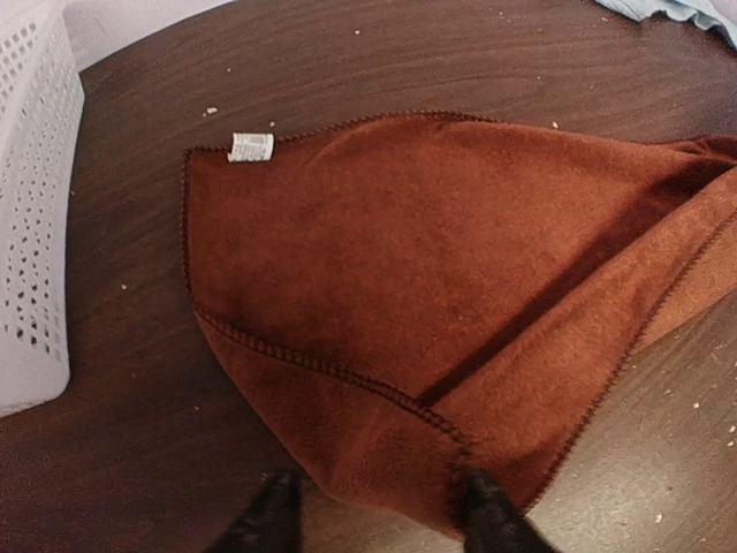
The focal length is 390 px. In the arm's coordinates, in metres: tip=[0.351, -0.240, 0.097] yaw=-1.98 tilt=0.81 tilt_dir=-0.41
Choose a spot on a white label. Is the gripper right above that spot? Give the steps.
White label: pixel (249, 146)
Spot straight below the gripper: (382, 465)
Gap right in the picture ≈ -0.083 m
Gap up in the picture ≈ 0.177 m
Picture right, in the arm's axes = (cos(yaw), sin(yaw)) = (cos(-1.98), sin(-1.98)) = (-0.398, -0.917)
Picture up, in the arm's axes = (-sin(yaw), cos(yaw)) = (0.917, -0.398)
Move = gap right × picture right + gap up × picture up = -0.083 × (-0.398, -0.917) + 0.177 × (0.917, -0.398) = (0.195, 0.006) m
Goal = tip + move = (0.351, -0.240) + (0.195, 0.006) = (0.546, -0.234) m
Length of the move = √(0.195² + 0.006²) = 0.195 m
Lined up (within 0.02 m)? 0.195 ≥ 0.02, so no
